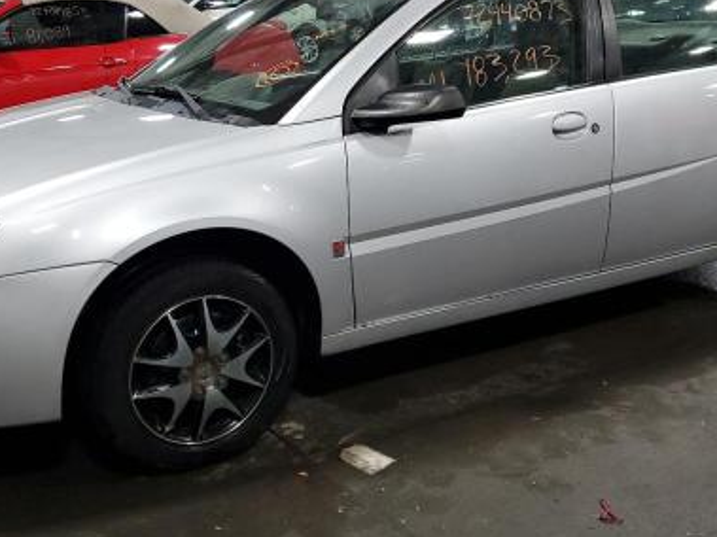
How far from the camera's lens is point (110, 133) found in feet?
9.87

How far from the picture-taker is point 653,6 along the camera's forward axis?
141 inches

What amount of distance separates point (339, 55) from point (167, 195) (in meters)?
0.79

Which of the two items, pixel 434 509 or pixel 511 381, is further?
pixel 511 381

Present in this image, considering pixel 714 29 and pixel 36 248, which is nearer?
pixel 36 248

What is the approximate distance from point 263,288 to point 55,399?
0.66 meters

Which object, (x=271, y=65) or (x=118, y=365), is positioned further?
(x=271, y=65)

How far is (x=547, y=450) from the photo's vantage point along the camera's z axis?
9.88 ft

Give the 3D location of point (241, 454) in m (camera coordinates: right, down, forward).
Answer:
(-0.37, 0.58, 3.01)

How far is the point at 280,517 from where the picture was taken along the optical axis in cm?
268

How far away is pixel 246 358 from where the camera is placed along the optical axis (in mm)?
2883

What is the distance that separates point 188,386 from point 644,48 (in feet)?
6.77

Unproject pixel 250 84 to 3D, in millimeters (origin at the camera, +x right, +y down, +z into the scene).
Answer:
(-369, -632, 3218)

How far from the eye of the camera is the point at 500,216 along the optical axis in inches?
127

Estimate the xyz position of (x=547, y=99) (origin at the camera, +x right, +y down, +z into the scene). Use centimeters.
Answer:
(65, -59, 326)

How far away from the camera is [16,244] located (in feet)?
8.17

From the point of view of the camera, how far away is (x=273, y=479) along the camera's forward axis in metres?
2.88

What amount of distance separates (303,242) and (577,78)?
1.22m

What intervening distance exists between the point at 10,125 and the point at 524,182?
1.79 metres

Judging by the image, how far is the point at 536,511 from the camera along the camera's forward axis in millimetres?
2685

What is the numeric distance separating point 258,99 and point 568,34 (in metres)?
1.16
